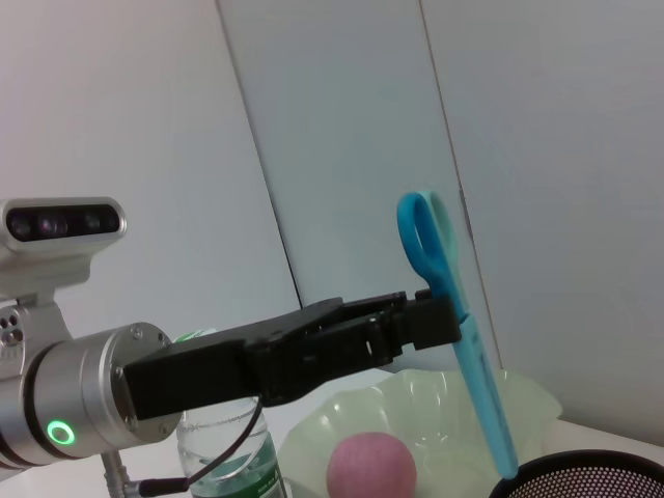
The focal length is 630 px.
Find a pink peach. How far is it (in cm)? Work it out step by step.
Pixel: (372, 468)
Edge pixels: (328, 464), (414, 464)
Size in pixels = 414 - 328 = 86 px
Real size ≈ 6.3 cm
Distance from the camera = focal length × real size / size in pixels = 630 × 6.3 / 86 = 46.2 cm
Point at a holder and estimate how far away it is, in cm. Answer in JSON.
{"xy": [591, 476], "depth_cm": 30.4}
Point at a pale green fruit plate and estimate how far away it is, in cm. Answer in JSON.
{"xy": [457, 410], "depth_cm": 55.1}
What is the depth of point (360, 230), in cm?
74.3
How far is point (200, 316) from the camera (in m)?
0.85
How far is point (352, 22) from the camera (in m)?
0.64
